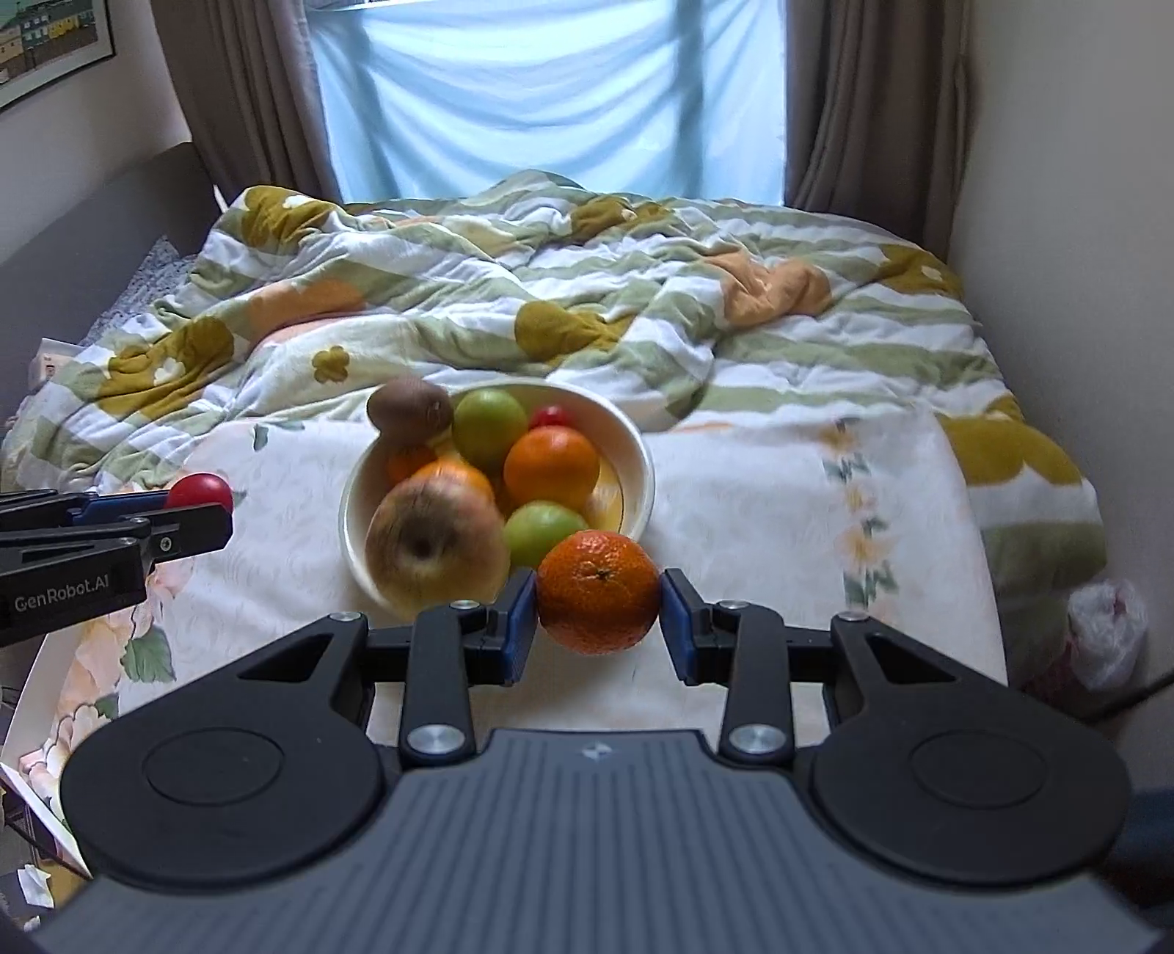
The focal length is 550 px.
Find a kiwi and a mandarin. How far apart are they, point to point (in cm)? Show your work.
Kiwi: pixel (409, 409), depth: about 32.4 cm
Mandarin: pixel (596, 581), depth: about 12.3 cm
Offset in the image plane: about 12.8 cm
Depth offset = 32.4 - 12.3 = 20.1 cm
Straight-line distance = sqrt(offset in the image plane^2 + depth offset^2) = sqrt(12.8^2 + 20.1^2) = 23.8 cm
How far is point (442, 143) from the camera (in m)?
1.321
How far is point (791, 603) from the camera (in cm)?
28.8
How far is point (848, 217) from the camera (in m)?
1.167
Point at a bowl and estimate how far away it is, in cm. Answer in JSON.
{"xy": [605, 425], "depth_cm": 36.0}
